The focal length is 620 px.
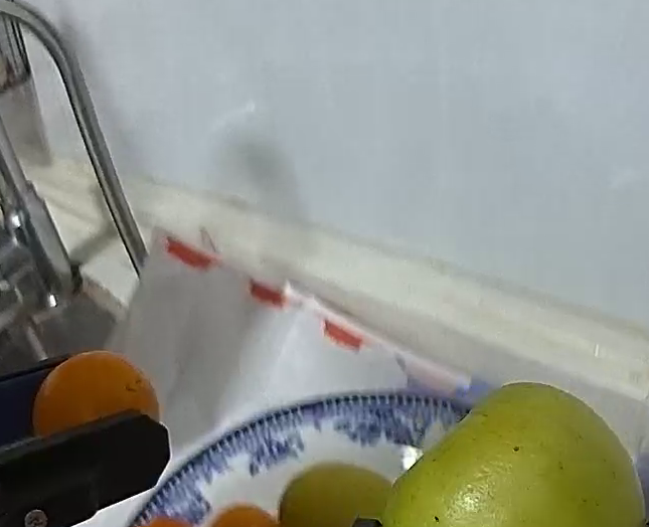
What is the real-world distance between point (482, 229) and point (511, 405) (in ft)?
0.527

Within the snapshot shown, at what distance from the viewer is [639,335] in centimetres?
21.8

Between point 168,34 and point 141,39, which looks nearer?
point 168,34

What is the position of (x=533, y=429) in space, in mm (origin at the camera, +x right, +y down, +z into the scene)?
(34, 27, 96)

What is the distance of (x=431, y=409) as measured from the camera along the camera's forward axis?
0.276m

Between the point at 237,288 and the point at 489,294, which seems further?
the point at 237,288

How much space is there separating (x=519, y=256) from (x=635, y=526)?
0.167m

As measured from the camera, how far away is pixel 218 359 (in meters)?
0.323

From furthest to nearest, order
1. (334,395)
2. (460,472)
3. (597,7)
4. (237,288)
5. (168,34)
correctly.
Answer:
1. (168,34)
2. (237,288)
3. (334,395)
4. (597,7)
5. (460,472)

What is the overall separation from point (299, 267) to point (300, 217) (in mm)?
28

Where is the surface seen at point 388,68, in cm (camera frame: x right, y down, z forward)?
(2.3, -8.1, 24.8)

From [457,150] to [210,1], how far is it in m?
0.171

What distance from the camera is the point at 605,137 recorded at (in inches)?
7.44

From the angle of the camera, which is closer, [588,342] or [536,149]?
[536,149]

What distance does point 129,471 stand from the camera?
13.0cm

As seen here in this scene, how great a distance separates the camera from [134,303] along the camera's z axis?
294 millimetres

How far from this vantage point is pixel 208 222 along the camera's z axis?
42.9 cm

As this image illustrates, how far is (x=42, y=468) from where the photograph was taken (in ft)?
0.369

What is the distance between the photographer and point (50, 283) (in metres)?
0.531

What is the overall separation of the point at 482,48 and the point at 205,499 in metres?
0.221

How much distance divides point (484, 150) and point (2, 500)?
20.0cm

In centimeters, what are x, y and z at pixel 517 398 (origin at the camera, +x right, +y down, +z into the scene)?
(3.4, 2.4, 10.4)

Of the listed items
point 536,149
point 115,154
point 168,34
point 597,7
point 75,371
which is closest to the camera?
point 75,371
